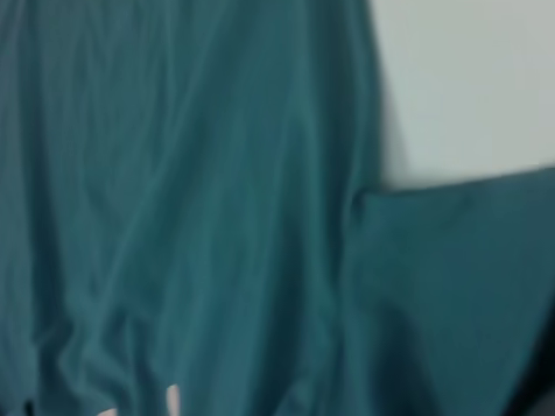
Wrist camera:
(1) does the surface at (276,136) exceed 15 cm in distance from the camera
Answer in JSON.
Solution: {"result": true}
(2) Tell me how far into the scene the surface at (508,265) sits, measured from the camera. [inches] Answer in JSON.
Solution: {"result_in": 8.5}
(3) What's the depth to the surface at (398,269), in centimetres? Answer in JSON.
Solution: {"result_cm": 24.9}
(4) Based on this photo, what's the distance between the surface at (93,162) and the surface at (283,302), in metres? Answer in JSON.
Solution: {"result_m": 0.225}
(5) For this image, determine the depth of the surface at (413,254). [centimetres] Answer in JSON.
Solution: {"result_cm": 24.5}
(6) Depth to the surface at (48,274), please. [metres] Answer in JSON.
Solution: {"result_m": 0.499}
